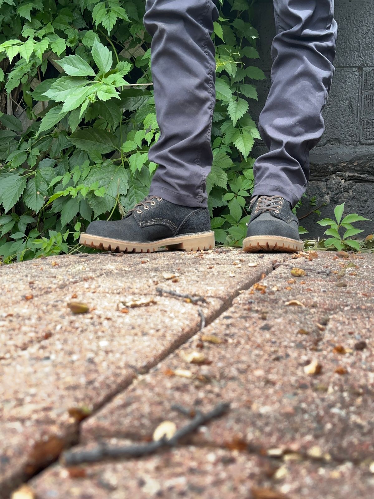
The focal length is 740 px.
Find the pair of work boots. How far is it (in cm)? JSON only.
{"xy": [193, 227], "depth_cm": 161.3}
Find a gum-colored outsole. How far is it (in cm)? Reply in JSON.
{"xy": [153, 245], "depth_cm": 158.6}
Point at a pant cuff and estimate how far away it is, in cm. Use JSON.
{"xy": [178, 197], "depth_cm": 159.1}
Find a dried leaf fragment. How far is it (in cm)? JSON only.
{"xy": [138, 303], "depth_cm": 112.5}
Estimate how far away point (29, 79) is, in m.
2.064
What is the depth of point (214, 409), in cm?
88.6
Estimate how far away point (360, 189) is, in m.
1.963
